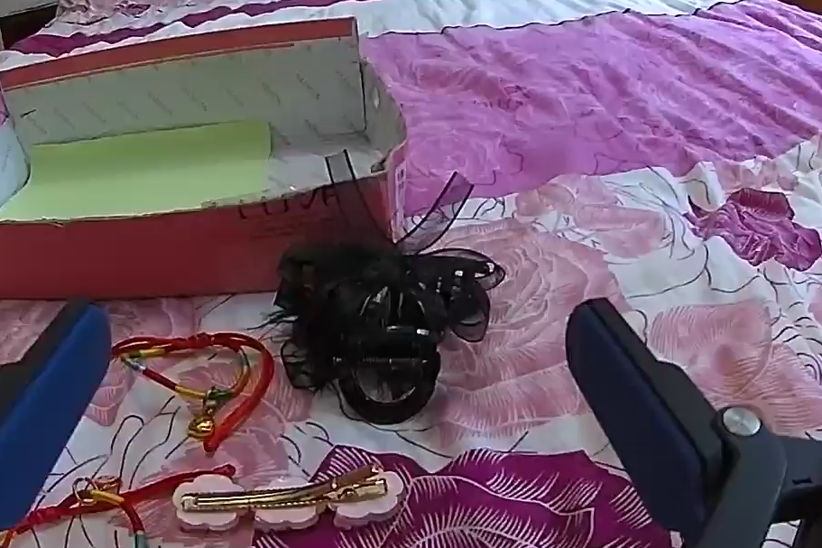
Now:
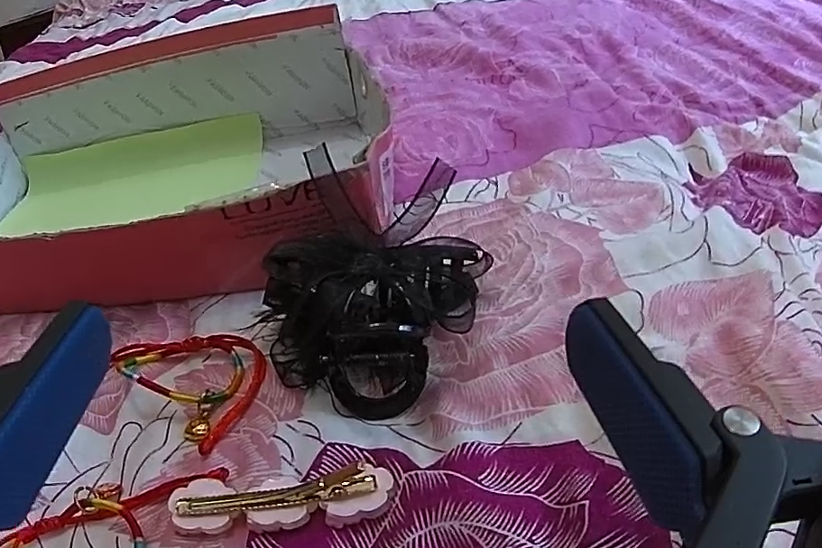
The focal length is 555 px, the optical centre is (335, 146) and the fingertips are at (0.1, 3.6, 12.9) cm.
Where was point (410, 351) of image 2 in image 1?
[423, 356]
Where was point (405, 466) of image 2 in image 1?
[413, 471]
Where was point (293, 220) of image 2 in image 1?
[309, 224]
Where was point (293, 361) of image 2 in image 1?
[302, 363]
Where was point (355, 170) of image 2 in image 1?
[373, 178]
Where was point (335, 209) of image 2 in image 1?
[351, 216]
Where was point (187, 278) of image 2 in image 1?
[197, 275]
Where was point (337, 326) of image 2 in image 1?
[352, 329]
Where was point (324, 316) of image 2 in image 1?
[338, 319]
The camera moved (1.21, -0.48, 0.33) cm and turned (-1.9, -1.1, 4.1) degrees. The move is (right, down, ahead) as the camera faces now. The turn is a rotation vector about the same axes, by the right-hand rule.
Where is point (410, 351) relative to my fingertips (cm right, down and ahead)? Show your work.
In image 1: (423, 356)
Lens distortion: small
Without the rotation = (423, 356) rotated by (1.9, 1.1, -4.1) degrees = (447, 329)
Parallax in x = 447 - 410 = 37 px
Pixels from centre = 447 - 335 = 112 px
Depth = (focal length * move right - pixels from centre * move ahead) / parallax = (555 * 1.21 - 112 * 0.33) / 37 = (671.55 - 36.96) / 37 = 634.59 / 37 = 17.2 cm
Right of the camera ~ 2.5 cm
Down from the camera ~ 6.7 cm
Offset = (right, down, depth) - fingertips = (2.5, 6.7, 17.2) - (0.1, 3.6, 12.9) = (2.4, 3.1, 4.3) cm
Would closing now pinch that exact spot? no
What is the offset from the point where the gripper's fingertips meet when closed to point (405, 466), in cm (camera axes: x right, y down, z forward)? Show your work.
In image 1: (413, 471)
Lens distortion: too large to triangulate
Depth ~ 14.3 cm
Right of the camera ~ 2.1 cm
Down from the camera ~ 9.4 cm
Offset = (right, down, depth) - fingertips = (2.1, 9.4, 14.3) - (0.1, 3.6, 12.9) = (2.0, 5.8, 1.4) cm
Would closing now pinch that exact spot? no
